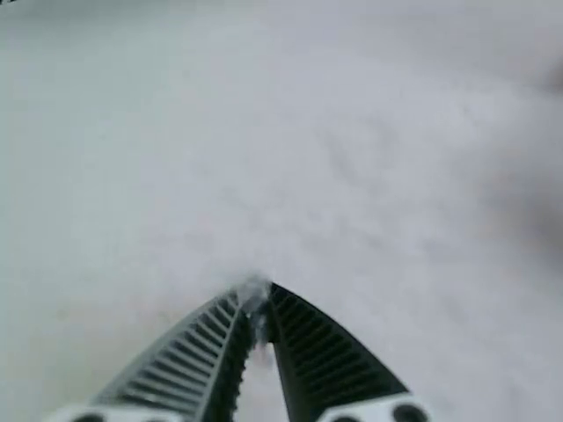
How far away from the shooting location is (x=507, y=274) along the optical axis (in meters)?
0.17

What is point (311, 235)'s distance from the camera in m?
0.20

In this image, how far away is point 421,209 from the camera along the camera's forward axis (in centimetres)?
19.5

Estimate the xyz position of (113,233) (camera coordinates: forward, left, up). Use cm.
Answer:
(22.4, 9.5, -1.2)

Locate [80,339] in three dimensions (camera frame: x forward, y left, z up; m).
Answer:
(0.194, 0.098, -0.062)

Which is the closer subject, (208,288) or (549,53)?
(208,288)

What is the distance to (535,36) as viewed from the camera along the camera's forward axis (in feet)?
0.79

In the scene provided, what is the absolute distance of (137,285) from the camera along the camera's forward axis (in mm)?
204

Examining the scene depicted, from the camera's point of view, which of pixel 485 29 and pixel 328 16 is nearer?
pixel 485 29

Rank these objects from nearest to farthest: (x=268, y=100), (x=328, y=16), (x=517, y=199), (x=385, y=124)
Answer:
(x=517, y=199), (x=385, y=124), (x=268, y=100), (x=328, y=16)

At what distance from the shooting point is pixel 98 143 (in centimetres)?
26.7

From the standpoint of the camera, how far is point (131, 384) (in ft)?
0.28

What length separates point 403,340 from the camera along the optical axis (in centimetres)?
16.6

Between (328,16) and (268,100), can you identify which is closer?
(268,100)

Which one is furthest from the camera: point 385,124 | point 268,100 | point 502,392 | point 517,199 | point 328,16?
point 328,16

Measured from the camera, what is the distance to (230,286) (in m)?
0.19

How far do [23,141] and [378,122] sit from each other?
246mm

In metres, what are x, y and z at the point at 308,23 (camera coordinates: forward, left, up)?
(0.291, -0.019, 0.137)

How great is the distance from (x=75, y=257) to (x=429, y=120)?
211 mm

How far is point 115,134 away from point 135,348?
0.489ft

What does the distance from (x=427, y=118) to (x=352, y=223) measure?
79mm

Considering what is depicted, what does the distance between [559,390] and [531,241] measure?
0.06 meters

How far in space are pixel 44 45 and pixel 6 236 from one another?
199 mm
